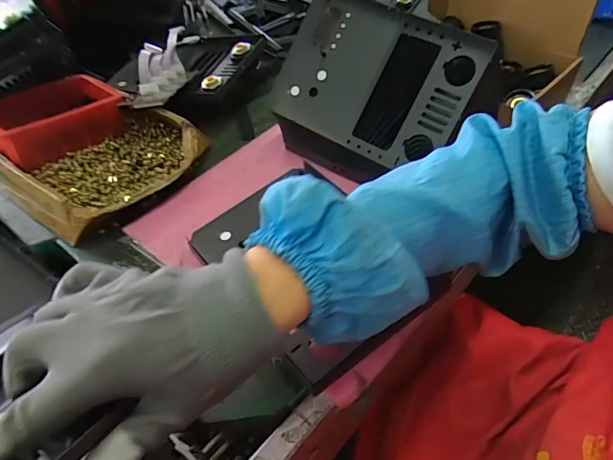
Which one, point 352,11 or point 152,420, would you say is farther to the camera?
point 352,11

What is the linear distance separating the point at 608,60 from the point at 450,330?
492 millimetres

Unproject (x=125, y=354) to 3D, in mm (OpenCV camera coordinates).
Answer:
(-80, 55, 195)

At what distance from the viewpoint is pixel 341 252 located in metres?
0.222

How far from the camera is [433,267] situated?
0.944 feet

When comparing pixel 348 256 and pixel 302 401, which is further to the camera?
pixel 302 401

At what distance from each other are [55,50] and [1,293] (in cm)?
31.1

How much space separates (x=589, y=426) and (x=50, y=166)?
0.586m

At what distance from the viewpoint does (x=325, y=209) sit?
8.82 inches

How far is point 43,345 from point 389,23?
441mm

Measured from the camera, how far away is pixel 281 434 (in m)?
0.325

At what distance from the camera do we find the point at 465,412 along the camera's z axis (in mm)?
501

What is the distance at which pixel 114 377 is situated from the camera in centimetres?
19.4

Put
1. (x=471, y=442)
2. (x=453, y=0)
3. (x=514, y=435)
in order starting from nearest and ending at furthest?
(x=514, y=435) → (x=471, y=442) → (x=453, y=0)

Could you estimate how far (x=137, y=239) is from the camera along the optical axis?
0.474 m

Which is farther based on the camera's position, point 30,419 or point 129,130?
point 129,130

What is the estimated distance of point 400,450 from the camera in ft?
1.750

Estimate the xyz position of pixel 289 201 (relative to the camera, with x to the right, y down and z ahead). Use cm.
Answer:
(-0.8, -1.4, 22.8)

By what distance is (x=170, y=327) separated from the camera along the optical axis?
0.205 m

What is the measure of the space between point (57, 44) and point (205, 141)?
216mm

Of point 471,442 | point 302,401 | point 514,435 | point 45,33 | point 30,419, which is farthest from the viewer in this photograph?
point 45,33

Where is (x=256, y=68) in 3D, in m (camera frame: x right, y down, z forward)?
(-0.073, -0.238, 0.661)

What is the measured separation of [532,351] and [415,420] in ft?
0.534
